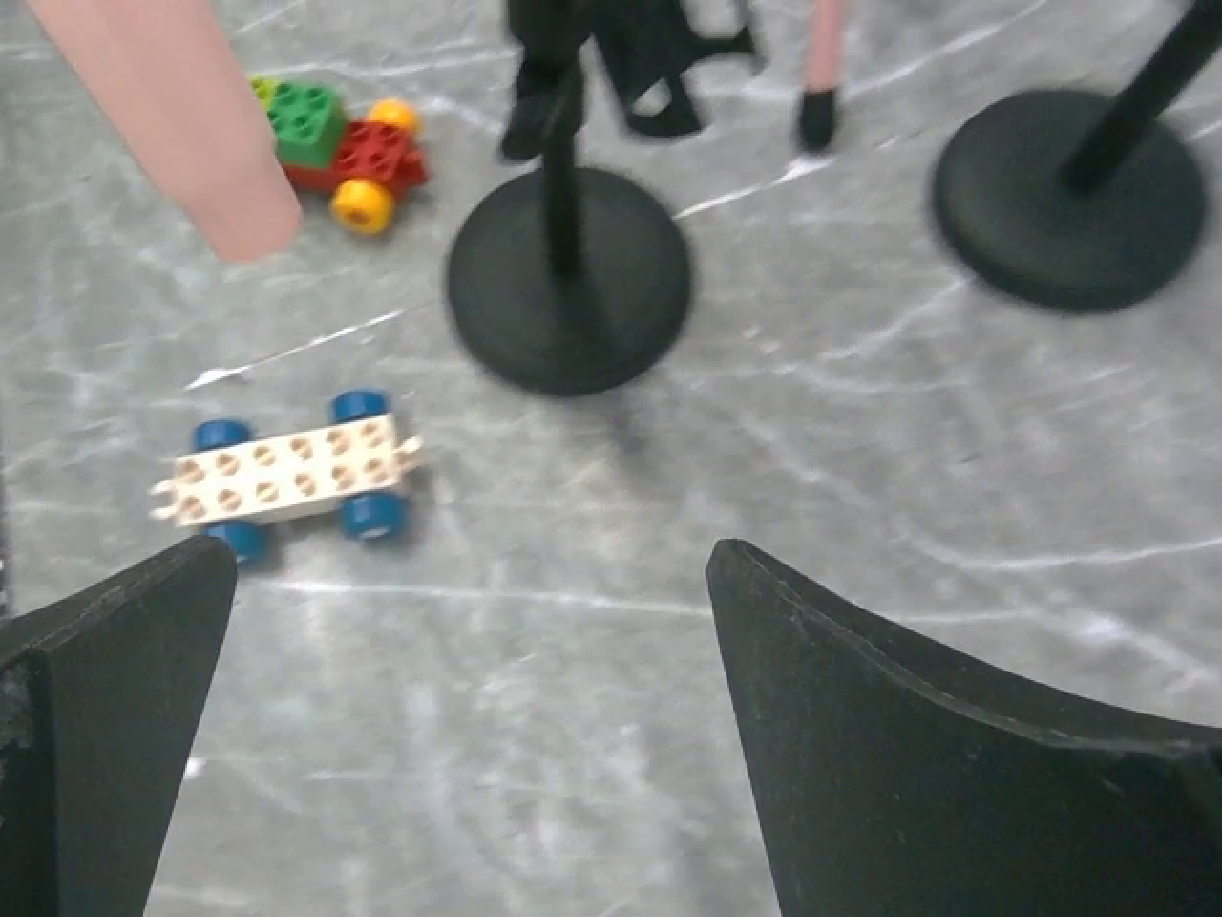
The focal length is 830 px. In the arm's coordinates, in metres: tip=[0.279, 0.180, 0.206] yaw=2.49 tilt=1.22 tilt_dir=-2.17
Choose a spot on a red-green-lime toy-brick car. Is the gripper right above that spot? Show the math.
Red-green-lime toy-brick car: pixel (354, 161)
Going straight down, the gripper lands at: (552, 667)
Error right in the picture ≈ -0.087 m
Error up in the picture ≈ 0.233 m
Picture right, in the arm's axes = (cos(yaw), sin(yaw)) = (cos(2.49), sin(2.49)) = (-0.795, 0.606)
Picture up, in the arm's axes = (-sin(yaw), cos(yaw)) = (-0.606, -0.795)
Move = error right × picture right + error up × picture up = -0.087 × (-0.795, 0.606) + 0.233 × (-0.606, -0.795) = (-0.072, -0.238) m
Goal = tip + move = (0.279, 0.180) + (-0.072, -0.238) = (0.207, -0.058) m
Length of the move = √((-0.072)² + (-0.238)²) = 0.249 m
Lined up (within 0.02 m)? 0.249 ≥ 0.02, so no
